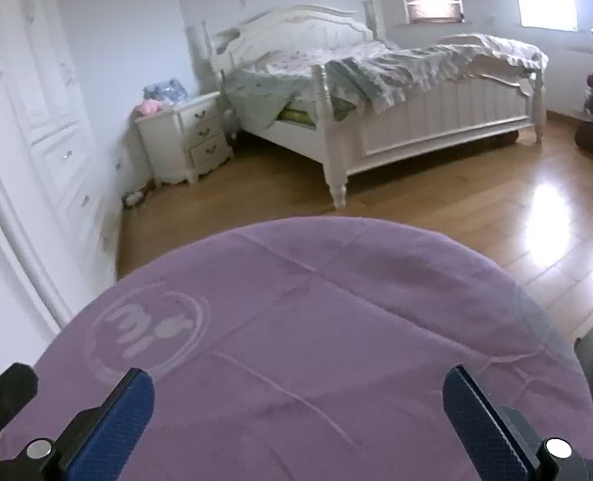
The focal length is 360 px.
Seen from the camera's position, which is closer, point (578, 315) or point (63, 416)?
point (63, 416)

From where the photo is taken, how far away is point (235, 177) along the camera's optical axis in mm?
2495

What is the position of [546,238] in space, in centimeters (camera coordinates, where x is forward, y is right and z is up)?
(128.0, 107.2, 3.7)

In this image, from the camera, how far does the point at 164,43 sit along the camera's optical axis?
105.45 inches

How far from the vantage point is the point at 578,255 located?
1.142 m

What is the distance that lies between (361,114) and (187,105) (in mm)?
1472

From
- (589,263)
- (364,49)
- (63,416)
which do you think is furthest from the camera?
(364,49)

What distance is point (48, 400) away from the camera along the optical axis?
0.925 feet

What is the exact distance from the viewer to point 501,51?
1.816m

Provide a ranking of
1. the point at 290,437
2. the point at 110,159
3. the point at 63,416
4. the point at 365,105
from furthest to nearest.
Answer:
the point at 110,159, the point at 365,105, the point at 63,416, the point at 290,437

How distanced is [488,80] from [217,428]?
233.9 cm

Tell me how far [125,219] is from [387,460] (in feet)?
8.052

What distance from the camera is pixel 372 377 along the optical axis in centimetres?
26.2

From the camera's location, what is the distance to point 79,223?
120.6cm

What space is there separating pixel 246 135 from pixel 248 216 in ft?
4.768

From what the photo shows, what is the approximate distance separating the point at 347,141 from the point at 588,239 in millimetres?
1220

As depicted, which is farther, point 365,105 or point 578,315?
point 365,105

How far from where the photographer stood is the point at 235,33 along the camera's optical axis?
3.055m

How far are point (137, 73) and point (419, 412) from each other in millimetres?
3045

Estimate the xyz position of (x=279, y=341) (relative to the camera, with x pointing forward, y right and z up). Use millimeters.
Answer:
(317, -15, -91)

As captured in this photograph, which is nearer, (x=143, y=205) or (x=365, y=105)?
(x=365, y=105)

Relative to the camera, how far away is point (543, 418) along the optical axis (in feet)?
0.614

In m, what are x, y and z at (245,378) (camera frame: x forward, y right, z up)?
(0.285, -0.043, -0.116)
